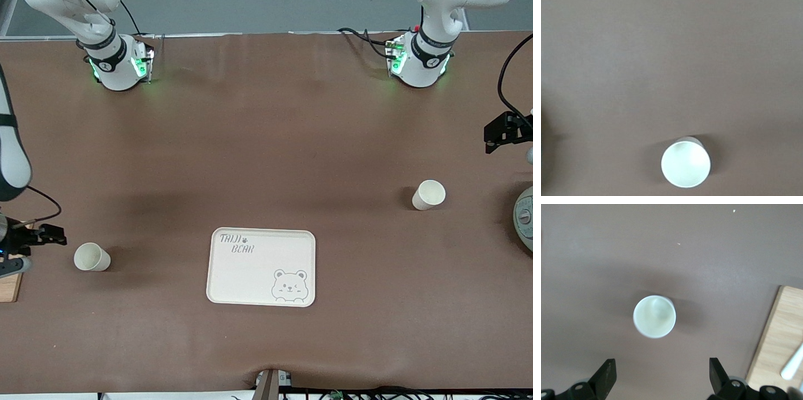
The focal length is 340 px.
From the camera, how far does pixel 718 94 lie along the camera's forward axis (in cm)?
58.9

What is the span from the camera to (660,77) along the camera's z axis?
595 mm

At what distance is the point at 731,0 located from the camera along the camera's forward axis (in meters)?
0.573

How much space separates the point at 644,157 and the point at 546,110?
19.8 cm

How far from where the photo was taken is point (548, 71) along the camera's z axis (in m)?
0.610

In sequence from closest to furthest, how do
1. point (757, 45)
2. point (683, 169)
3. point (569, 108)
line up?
point (683, 169) < point (757, 45) < point (569, 108)

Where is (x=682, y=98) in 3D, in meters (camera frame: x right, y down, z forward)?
(0.019, 0.001, 0.595)

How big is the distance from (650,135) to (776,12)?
30.3 cm

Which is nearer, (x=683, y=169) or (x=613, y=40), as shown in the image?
(x=683, y=169)

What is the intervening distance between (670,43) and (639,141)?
18.4 centimetres

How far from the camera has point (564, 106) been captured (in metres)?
0.614

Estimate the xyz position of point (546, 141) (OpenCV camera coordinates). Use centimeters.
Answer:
(-23.2, 8.3, 62.4)

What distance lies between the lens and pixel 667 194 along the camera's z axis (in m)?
0.614

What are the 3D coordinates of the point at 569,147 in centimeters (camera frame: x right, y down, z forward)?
(-19.0, 9.4, 62.1)

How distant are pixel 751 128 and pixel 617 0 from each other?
32.0 centimetres

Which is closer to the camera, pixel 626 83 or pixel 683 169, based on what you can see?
pixel 683 169

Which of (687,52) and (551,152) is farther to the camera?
(551,152)

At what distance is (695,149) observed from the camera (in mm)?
516

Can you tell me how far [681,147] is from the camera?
1.702 feet

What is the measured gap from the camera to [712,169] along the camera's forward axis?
603 millimetres

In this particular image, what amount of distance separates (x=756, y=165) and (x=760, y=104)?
0.112 metres

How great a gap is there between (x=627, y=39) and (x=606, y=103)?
11.9 centimetres

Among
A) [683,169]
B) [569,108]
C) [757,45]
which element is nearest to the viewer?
[683,169]
